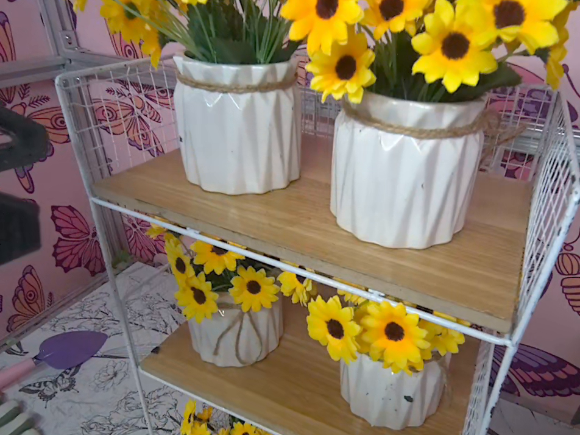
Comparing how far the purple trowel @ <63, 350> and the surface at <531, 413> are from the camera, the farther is the purple trowel @ <63, 350>.
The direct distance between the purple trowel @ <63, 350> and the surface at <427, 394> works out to 26.0 inches.
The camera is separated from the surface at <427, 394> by 11.7 inches.
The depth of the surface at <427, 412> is 12.1 inches.
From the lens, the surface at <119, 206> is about 12.2 inches away.
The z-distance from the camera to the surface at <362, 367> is 11.7 inches.
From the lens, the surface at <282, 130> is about 11.8 inches away.
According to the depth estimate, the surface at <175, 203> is 11.4 inches from the camera.
